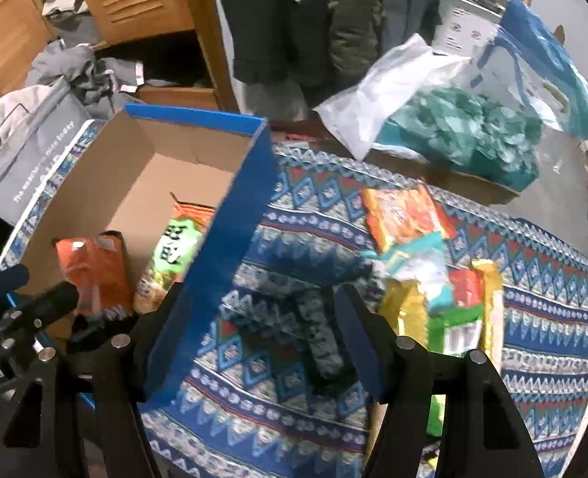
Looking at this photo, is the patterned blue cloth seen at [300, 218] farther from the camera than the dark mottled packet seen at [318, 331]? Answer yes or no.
Yes
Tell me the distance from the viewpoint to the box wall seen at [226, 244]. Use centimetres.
24.2 centimetres from the camera.
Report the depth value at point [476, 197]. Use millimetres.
The depth is 440 millimetres.
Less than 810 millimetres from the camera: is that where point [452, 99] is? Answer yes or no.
Yes
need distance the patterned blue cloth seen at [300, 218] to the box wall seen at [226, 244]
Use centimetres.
Straight line: 10.3 centimetres.
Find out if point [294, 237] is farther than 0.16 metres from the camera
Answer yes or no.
Yes
